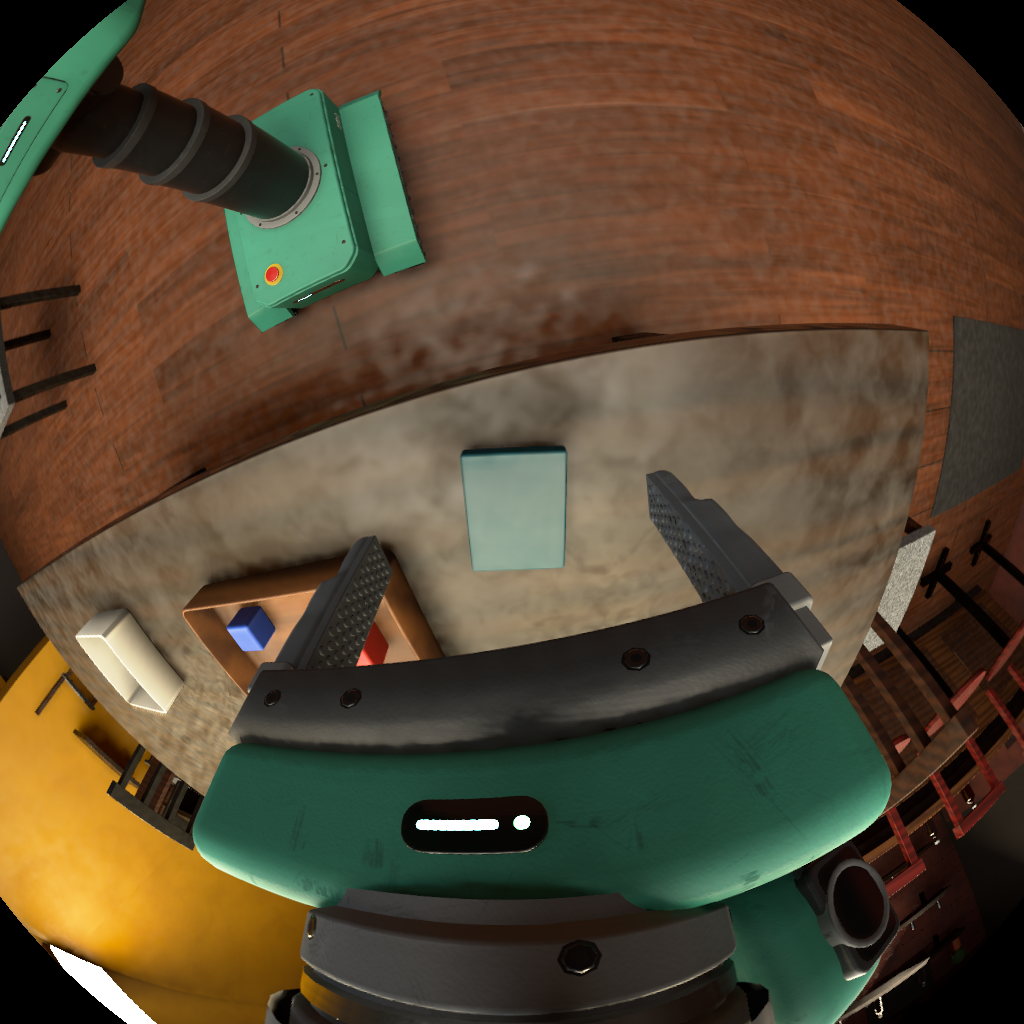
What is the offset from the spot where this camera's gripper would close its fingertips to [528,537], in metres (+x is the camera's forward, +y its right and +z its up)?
(0.090, 0.011, -0.010)

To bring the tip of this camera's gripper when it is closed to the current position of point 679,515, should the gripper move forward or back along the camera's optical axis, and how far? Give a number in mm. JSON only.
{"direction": "back", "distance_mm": 41}

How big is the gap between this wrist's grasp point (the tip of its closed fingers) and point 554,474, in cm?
8.0

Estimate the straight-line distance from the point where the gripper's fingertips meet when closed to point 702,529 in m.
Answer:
0.075

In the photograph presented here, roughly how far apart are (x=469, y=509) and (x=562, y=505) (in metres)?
0.057

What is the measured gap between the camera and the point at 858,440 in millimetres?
220

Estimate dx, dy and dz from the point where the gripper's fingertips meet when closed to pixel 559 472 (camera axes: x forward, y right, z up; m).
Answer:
(0.071, 0.028, 0.029)

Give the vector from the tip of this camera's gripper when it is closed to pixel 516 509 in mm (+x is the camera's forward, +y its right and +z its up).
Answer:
(81, 3, 7)

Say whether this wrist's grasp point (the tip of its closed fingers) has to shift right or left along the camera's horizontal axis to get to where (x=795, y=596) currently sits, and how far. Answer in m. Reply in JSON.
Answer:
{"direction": "right", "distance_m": 0.062}

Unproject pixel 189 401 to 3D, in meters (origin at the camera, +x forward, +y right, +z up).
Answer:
(0.913, -1.051, 0.360)

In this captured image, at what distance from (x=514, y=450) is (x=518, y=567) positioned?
0.079 m

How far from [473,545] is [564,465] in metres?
0.077

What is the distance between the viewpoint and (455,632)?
297 mm

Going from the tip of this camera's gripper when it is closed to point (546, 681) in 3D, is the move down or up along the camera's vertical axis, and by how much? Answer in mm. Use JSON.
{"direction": "down", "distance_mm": 21}

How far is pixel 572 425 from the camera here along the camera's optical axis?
0.730 ft

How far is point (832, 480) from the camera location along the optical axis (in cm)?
23.6

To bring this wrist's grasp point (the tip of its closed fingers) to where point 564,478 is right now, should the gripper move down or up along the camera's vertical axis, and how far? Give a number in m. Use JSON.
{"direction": "up", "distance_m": 0.025}

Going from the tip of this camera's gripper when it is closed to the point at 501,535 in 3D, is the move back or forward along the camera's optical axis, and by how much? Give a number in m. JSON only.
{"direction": "forward", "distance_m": 0.090}

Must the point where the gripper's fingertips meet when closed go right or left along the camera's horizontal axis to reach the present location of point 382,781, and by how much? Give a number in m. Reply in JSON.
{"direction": "left", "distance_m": 0.018}

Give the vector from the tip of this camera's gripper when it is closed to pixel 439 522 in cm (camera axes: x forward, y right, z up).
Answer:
(9.9, -4.8, -0.1)
